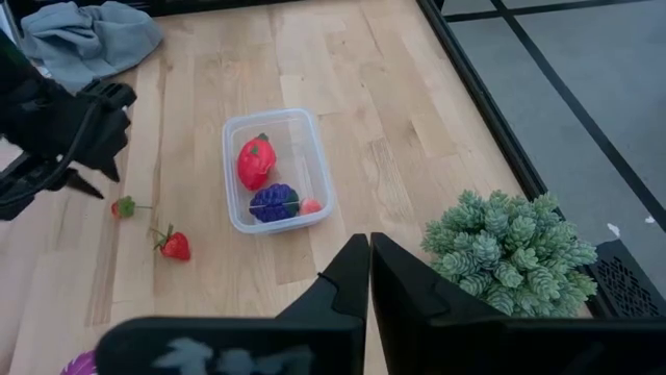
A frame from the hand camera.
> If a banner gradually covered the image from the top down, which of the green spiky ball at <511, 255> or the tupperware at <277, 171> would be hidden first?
the tupperware
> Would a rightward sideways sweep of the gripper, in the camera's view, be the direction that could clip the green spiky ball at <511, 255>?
yes
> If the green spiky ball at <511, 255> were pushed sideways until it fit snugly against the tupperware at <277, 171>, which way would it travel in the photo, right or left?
left
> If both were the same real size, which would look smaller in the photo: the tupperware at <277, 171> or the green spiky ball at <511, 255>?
the tupperware
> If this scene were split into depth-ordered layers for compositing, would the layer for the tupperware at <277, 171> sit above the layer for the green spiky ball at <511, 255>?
no
